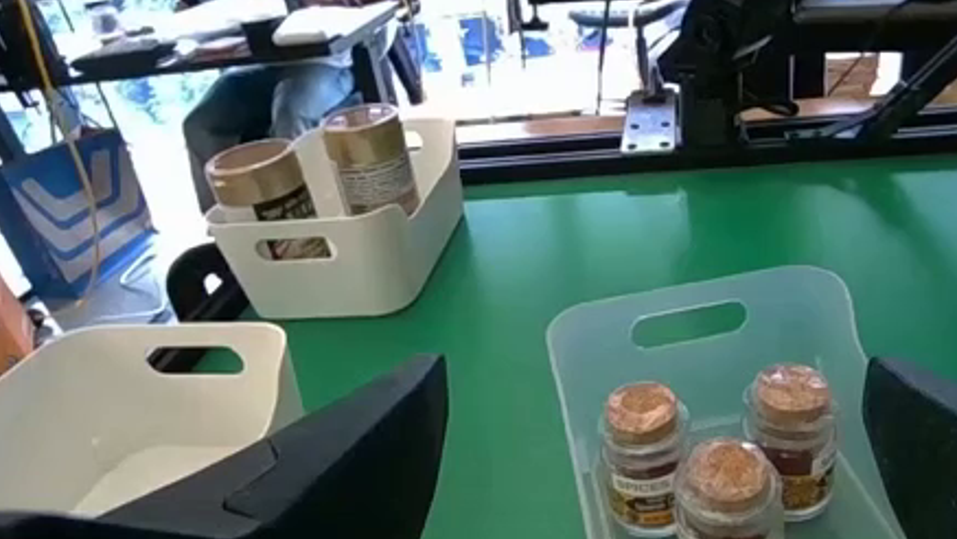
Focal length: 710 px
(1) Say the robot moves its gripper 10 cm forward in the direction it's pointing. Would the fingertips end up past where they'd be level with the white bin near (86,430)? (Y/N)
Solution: N.
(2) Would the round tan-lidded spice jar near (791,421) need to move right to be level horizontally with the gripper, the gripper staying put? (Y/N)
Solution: N.
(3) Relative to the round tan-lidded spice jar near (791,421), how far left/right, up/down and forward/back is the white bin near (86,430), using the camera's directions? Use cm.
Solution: Left: 34.7 cm, down: 2.5 cm and forward: 8.8 cm.
